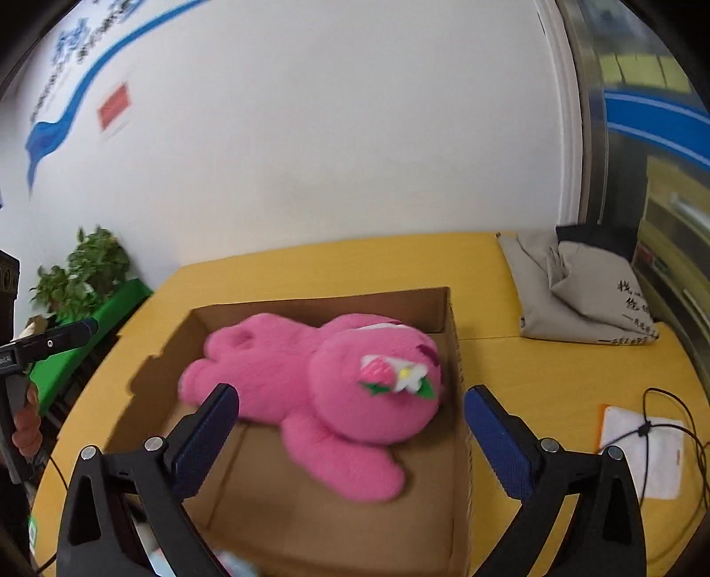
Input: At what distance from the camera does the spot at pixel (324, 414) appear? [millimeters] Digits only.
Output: 250
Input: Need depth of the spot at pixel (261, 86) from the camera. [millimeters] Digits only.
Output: 498
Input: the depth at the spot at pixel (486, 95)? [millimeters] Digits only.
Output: 436
